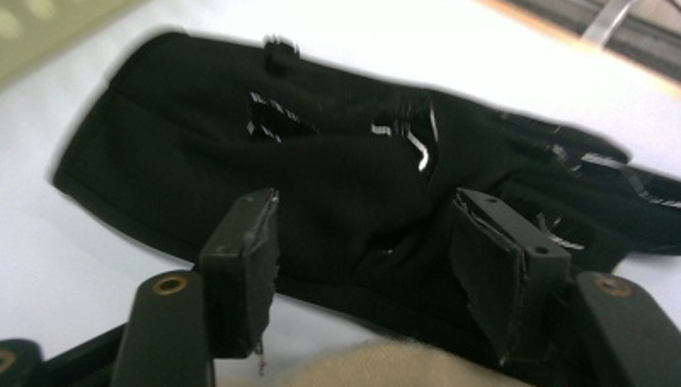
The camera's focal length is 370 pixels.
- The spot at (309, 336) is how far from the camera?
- Roughly 115 mm.
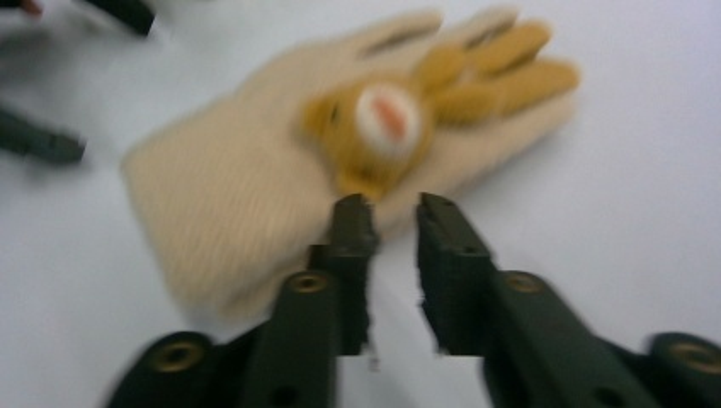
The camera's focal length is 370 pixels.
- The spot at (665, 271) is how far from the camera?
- Roughly 150 mm.
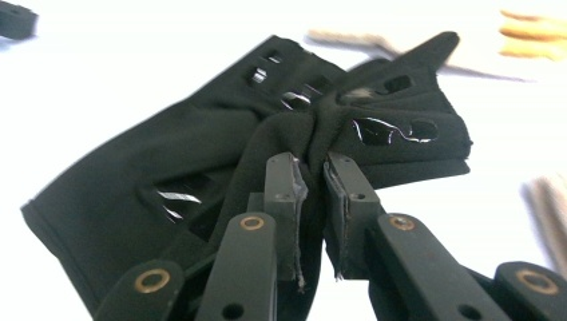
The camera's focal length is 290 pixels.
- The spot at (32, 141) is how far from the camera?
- Roughly 173 mm.
